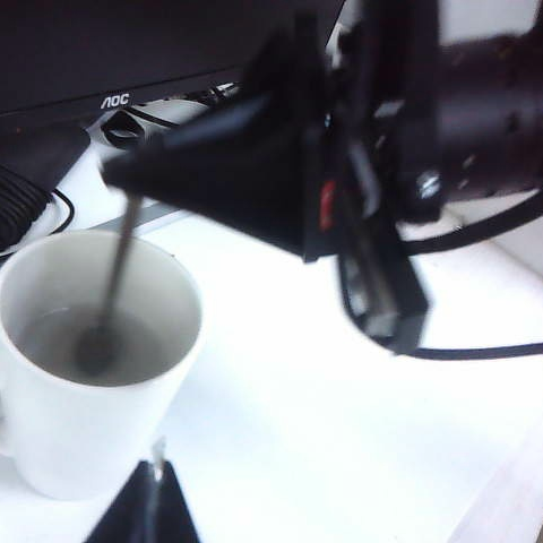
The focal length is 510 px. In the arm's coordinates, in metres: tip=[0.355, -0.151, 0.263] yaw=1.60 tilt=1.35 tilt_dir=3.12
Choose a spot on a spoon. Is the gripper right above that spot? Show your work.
Spoon: pixel (117, 272)
Going straight down, the gripper lands: below the image
Gap right in the image ≈ -0.017 m
Gap up in the image ≈ 0.127 m
Image right, in the arm's axes = (cos(yaw), sin(yaw)) = (cos(1.60), sin(1.60)) = (-0.029, 1.000)
Image up, in the arm's axes = (-sin(yaw), cos(yaw)) = (-1.000, -0.029)
Move = gap right · image right + gap up · image up = -0.017 · (-0.029, 1.000) + 0.127 · (-1.000, -0.029) = (-0.127, -0.021) m
Target = tip + move = (0.355, -0.151) + (-0.127, -0.021) = (0.228, -0.172) m
Length of the move = √((-0.127)² + (-0.021)²) = 0.129 m
Lined up (within 0.02 m)? 0.129 ≥ 0.02, so no
